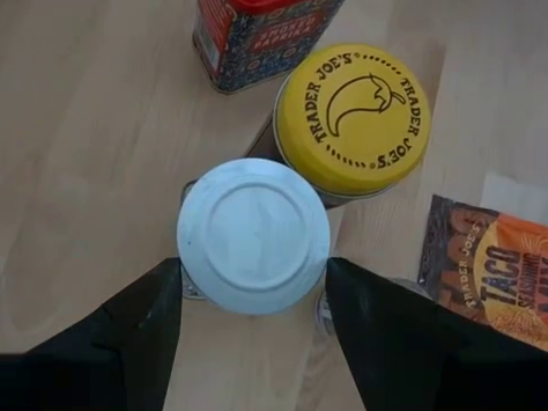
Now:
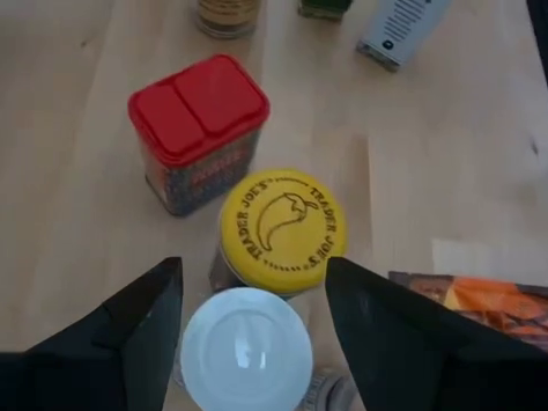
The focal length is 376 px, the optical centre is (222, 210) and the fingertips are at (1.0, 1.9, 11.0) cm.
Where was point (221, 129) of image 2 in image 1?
out of view
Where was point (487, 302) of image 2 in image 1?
[527, 244]
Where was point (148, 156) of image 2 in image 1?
[209, 6]
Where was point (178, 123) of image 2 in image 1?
out of view
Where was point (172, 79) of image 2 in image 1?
out of view
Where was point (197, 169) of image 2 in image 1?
[265, 26]
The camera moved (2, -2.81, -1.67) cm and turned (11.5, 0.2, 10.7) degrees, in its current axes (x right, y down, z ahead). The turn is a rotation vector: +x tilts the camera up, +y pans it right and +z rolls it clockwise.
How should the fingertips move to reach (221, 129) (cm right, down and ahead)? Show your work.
Match in image 1: out of view, so can't triangulate
Depth by eye ~ 18.3 cm
Right of the camera = (x - centre x) * depth / focal length = (221 - 222) * 18.3 / 376 = 0.0 cm
Down from the camera = (y - centre y) * depth / focal length = (129 - 210) * 18.3 / 376 = -3.9 cm
Offset = (right, down, depth) - fingertips = (0.0, -3.9, 18.3) - (1.0, 1.9, 11.0) = (-1.0, -5.8, 7.3) cm
Would closing now pinch that exact spot? no
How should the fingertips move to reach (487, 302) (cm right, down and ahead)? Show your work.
Match in image 1: (527, 244)
Lens distortion: small
Without the rotation = (527, 244) rotated by (-11.5, -0.2, -10.7) degrees = (540, 262)
Shift in x = 540 - 487 = 53 px
Pixels from centre = 540 - 222 = 318 px
Depth = (focal length * move right - pixels from centre * move ahead) / shift = (376 * 2 - 318 * (-1.67)) / 53 = (752 - (-531.06)) / 53 = 1283.06 / 53 = 24.2 cm
Right of the camera ~ 17.3 cm
Down from the camera ~ 6.0 cm
Offset = (right, down, depth) - fingertips = (17.3, 6.0, 24.2) - (1.0, 1.9, 11.0) = (16.3, 4.1, 13.2) cm
Would closing now pinch that exact spot? no
